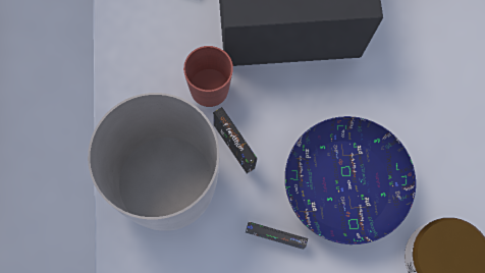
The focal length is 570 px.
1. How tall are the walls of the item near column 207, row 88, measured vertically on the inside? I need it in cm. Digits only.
5.2
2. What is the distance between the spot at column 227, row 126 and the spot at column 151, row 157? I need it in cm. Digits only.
10.1
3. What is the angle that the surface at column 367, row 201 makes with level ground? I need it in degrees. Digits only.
0
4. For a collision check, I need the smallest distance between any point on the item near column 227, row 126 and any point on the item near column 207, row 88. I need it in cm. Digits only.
1.6
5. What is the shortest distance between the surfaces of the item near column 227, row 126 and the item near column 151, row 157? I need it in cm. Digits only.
2.4
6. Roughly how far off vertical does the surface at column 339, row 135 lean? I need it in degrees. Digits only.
53
